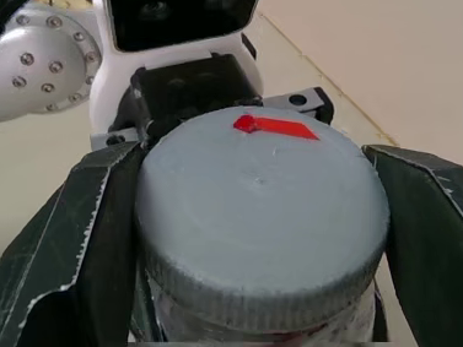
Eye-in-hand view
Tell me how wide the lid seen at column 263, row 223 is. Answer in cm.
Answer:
I'd say 4.4 cm.
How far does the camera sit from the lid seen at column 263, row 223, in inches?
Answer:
That's 3.3 in.
